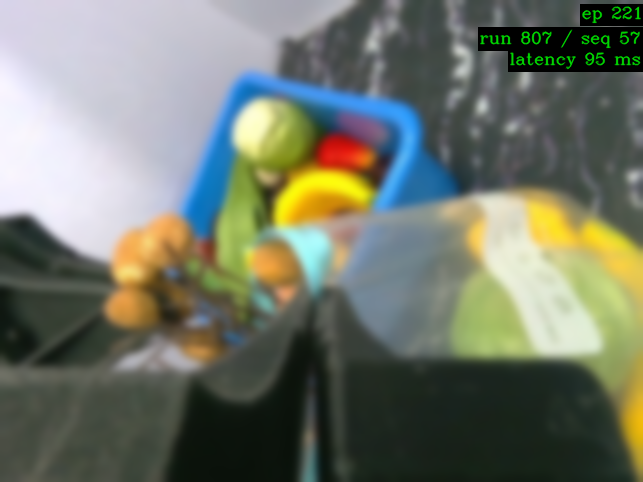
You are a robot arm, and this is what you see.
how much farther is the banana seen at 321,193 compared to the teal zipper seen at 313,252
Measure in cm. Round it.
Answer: 35
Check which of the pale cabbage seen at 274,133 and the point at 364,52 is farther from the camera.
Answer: point at 364,52
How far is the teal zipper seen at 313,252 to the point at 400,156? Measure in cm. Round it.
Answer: 23
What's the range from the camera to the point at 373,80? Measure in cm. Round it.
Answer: 61
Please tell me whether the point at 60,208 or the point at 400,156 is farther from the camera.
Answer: point at 60,208
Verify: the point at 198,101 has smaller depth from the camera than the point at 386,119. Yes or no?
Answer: no
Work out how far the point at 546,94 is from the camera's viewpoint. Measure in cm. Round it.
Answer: 41
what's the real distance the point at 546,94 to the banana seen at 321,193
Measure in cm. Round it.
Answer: 25
